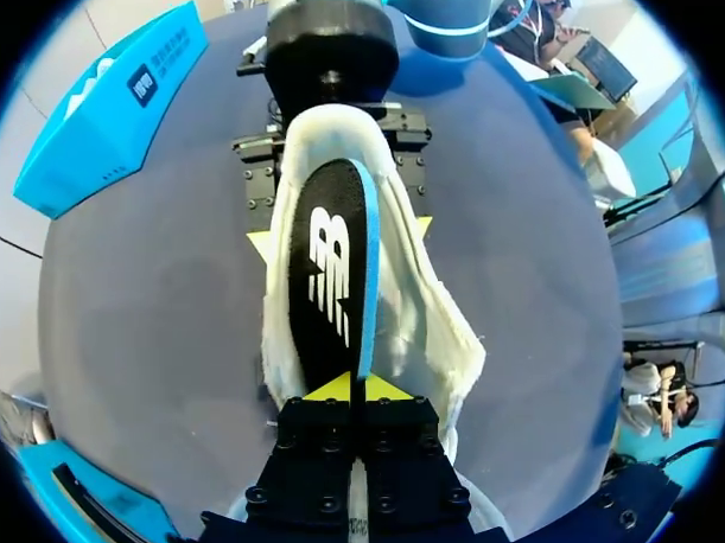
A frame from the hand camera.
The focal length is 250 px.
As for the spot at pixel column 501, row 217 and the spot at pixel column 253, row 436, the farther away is the spot at pixel column 501, row 217.
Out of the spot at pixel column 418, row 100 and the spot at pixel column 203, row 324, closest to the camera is the spot at pixel column 203, row 324.
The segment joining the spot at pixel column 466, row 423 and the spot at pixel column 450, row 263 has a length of 5.6 inches.
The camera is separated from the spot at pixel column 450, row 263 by 8.0 inches.
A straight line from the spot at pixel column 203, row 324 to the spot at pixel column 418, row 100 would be 13.1 inches long.
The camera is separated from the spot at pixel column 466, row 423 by 6.8 inches.
